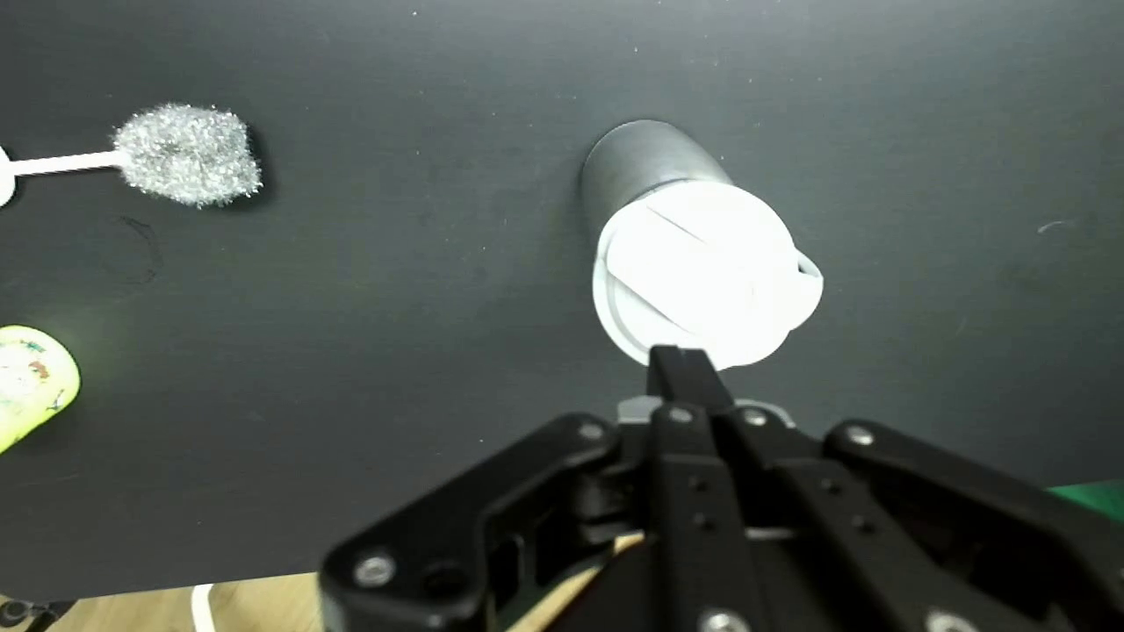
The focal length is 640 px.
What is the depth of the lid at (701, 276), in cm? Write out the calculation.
True size ≈ 8.7 cm
Endpoints: (614, 341), (779, 219)
Size in pixels = √((779 - 614)² + (341 - 219)²) = 205 px
Depth = focal length · true size / size in pixels = 640 · 8.7 / 205 = 27.2 cm
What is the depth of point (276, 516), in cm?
62.3
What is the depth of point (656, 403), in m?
0.15
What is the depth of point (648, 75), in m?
0.47
